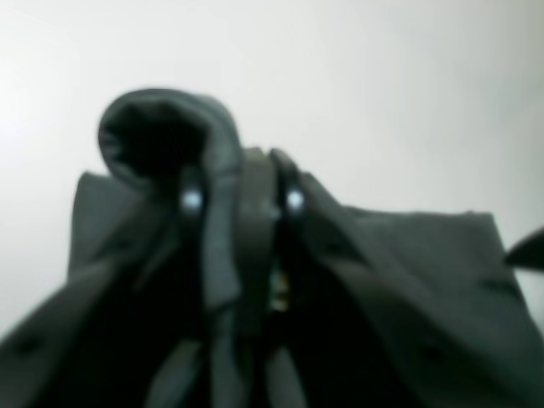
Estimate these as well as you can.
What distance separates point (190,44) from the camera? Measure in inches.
Somewhere near 8.1 inches.
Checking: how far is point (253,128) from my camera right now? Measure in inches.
It's roughly 8.4 inches from the lens.
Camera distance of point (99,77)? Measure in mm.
About 181 millimeters.
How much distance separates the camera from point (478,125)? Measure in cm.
Somewhere near 29.4 centimeters.
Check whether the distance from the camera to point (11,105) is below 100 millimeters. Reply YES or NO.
NO
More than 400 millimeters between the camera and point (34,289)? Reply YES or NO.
NO
